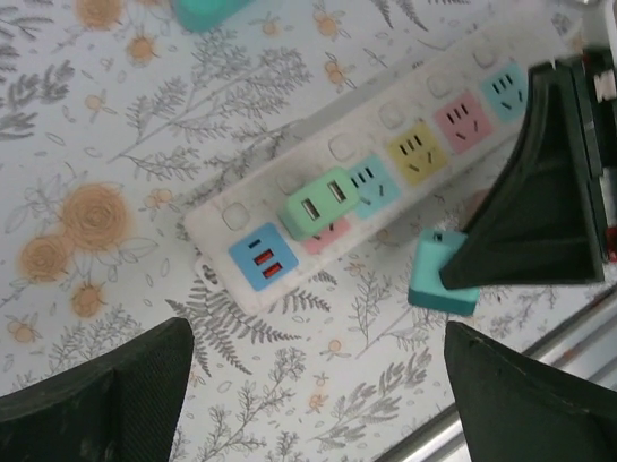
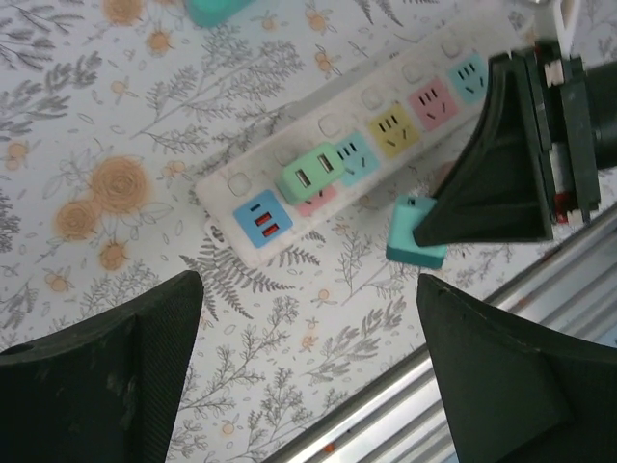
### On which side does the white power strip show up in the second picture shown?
right

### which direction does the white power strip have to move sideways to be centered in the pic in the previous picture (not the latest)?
left

